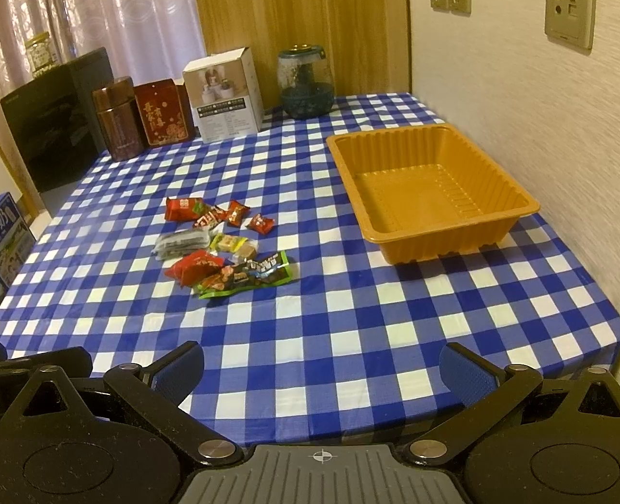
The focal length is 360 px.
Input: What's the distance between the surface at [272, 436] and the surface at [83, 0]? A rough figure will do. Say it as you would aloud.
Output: one hundred ninety-eight centimetres
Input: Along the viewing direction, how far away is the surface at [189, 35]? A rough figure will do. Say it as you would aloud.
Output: one hundred forty centimetres
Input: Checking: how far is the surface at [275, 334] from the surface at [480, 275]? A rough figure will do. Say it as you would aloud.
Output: twenty-four centimetres
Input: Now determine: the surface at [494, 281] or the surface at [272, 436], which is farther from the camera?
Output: the surface at [494, 281]
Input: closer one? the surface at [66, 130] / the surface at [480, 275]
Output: the surface at [480, 275]
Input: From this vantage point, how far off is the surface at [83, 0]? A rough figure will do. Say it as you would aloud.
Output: one hundred eighteen centimetres
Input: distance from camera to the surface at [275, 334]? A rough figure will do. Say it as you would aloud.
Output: thirty-six centimetres
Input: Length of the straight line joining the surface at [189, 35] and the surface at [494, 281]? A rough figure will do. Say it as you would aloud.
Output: one hundred sixty-six centimetres
